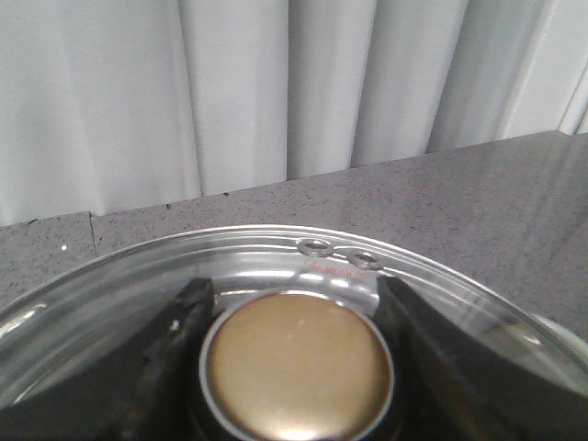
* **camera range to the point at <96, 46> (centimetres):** 37.0
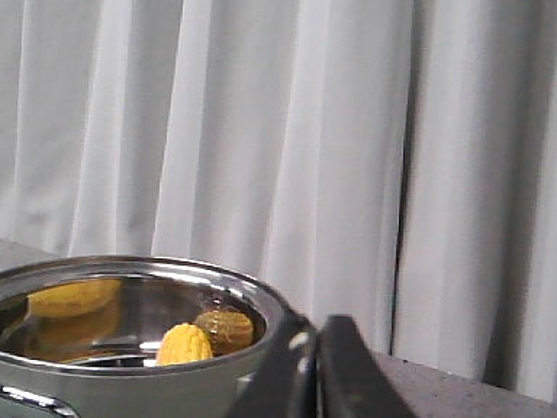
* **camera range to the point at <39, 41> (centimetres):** 111.3
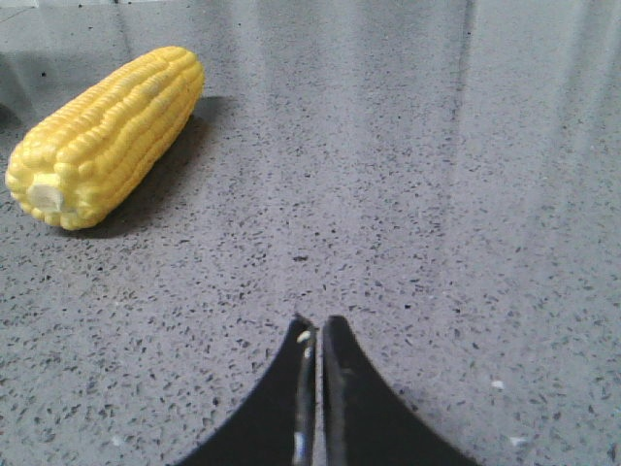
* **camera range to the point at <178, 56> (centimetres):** 28.9
